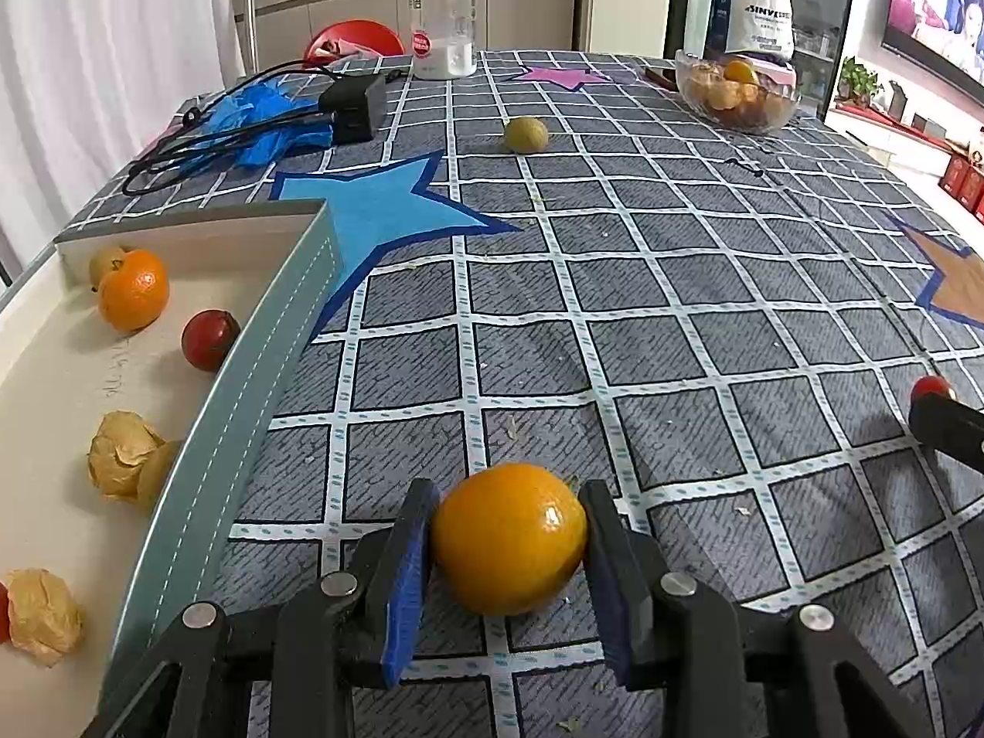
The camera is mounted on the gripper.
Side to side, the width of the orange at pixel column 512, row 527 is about 0.03 metres.
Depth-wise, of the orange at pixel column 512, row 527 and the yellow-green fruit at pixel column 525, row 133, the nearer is the orange.
